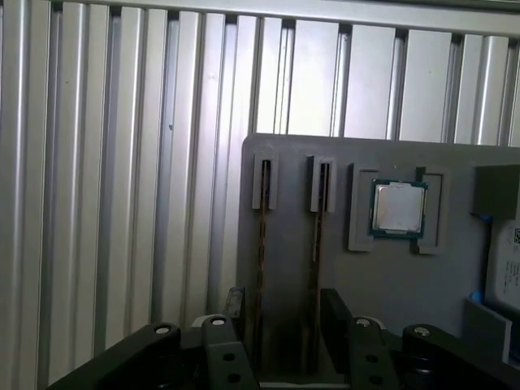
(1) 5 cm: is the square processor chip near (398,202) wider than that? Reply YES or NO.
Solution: NO
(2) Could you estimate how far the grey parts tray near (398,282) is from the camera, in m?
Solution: 0.222 m
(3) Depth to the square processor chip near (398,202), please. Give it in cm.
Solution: 20.7 cm
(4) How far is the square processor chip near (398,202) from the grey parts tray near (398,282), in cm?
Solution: 5.8 cm
